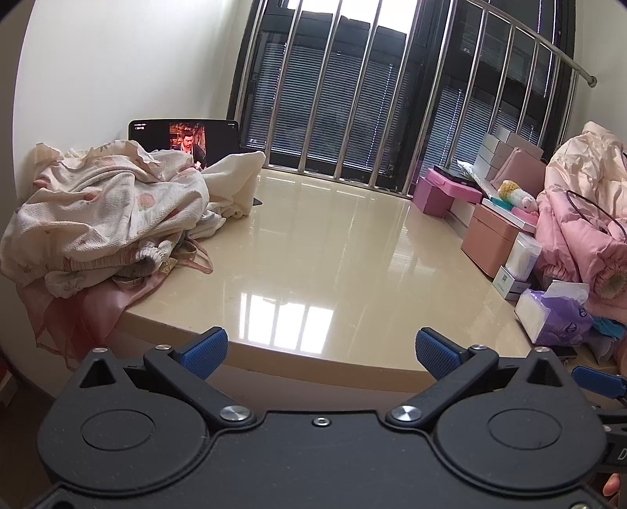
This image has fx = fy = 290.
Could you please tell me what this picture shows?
It shows a glossy beige ledge by a barred window, with a pile of clothes on the left, boxes and pink items on the right, and a black gripper with blue pads in the foreground.
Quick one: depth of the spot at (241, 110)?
Looking through the camera, the spot at (241, 110) is about 91.1 cm away.
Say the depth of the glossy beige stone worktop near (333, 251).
The distance between the lens and the glossy beige stone worktop near (333, 251) is 53.2 cm.
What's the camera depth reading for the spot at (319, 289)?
Looking through the camera, the spot at (319, 289) is about 41.4 cm away.
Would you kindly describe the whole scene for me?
A wide, polished ledge sits in front of a window with metal bars, and light reflects off its surface. Crumpled pale clothing lies on the left in front of a dark screen, while boxes, a purple pack of tissues and puffy pink fabric crowd the right. The middle of the ledge is mostly clear, and a black two-jawed gripper is visible at the bottom.
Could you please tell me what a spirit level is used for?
It is used to check whether a surface is perfectly horizontal or vertical.
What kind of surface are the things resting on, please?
They are on a shiny beige ledge beneath a window.
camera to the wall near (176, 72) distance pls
The distance from the camera to the wall near (176, 72) is 60.8 cm.
